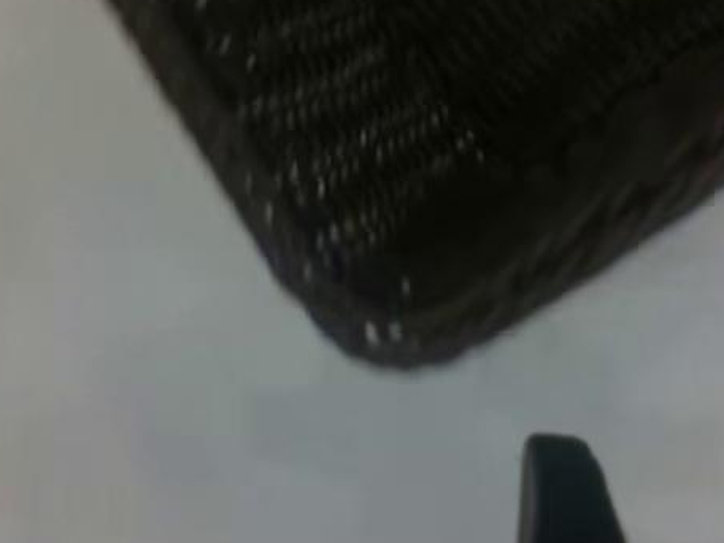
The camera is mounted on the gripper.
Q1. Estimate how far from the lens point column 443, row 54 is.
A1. 13.0 inches or so.

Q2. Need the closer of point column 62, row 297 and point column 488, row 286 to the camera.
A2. Point column 488, row 286.

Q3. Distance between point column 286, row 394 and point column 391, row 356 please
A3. About 5.8 inches, straight-line.

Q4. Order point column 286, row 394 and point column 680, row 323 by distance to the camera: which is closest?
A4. The closer one is point column 680, row 323.

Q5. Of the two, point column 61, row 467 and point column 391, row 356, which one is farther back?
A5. It's point column 61, row 467.

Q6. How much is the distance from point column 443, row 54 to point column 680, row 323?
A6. I'd say 4.7 inches.

